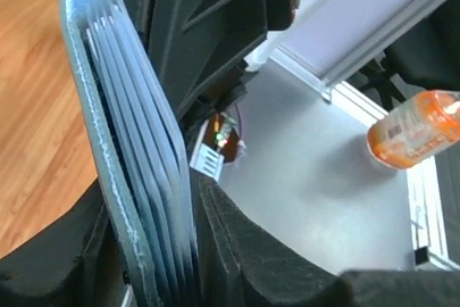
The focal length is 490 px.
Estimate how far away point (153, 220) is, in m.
0.105
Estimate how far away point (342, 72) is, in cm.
92.1
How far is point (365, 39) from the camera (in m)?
0.874
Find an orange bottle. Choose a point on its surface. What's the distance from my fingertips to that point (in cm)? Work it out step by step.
Where the fingertips would meet: at (164, 179), depth: about 14.9 cm
Orange bottle: at (427, 124), depth: about 81.2 cm
Forward = object depth - fingertip depth = 81.2 - 14.9 = 66.3 cm
Right of the fingertips: about 43.5 cm
Down from the fingertips: about -0.7 cm
Distance = sqrt(forward^2 + right^2 + down^2) = sqrt(66.3^2 + 43.5^2 + (-0.7)^2) = 79.3 cm
